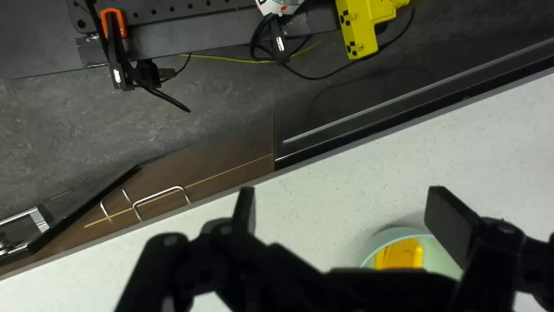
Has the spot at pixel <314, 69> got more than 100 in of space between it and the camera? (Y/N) N.
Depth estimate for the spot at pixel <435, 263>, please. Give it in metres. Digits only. 0.48
